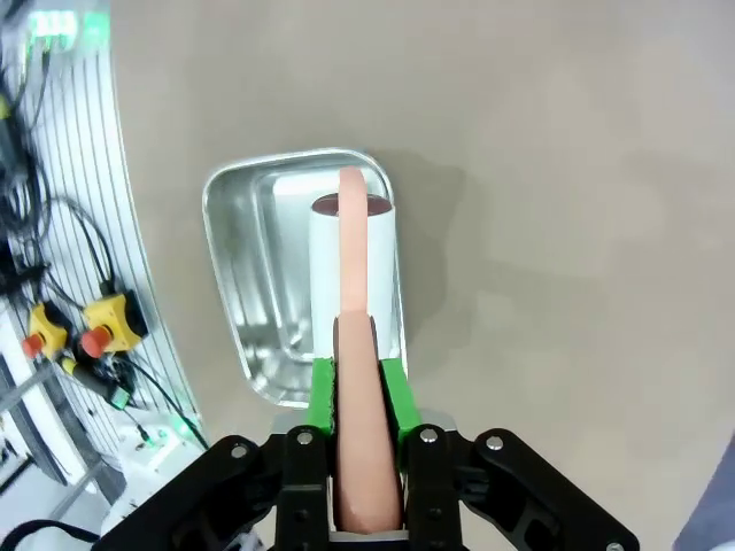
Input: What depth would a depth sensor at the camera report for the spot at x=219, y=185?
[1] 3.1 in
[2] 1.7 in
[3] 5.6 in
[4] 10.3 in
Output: [4] 10.3 in
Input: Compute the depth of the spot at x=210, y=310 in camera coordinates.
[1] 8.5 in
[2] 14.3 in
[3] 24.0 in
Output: [2] 14.3 in
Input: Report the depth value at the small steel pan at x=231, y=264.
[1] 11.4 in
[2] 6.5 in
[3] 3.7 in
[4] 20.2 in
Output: [1] 11.4 in
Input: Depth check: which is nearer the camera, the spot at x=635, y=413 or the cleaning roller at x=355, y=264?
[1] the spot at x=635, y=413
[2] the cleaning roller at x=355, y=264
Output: [2] the cleaning roller at x=355, y=264
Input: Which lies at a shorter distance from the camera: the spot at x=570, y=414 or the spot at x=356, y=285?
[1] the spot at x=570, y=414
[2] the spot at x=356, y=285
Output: [2] the spot at x=356, y=285
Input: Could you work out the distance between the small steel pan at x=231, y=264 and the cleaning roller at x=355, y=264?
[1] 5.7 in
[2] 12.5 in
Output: [1] 5.7 in
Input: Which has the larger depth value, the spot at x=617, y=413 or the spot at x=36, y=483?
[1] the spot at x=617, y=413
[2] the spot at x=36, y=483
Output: [2] the spot at x=36, y=483
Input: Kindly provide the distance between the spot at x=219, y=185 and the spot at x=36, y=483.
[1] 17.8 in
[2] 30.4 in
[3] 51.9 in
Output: [3] 51.9 in
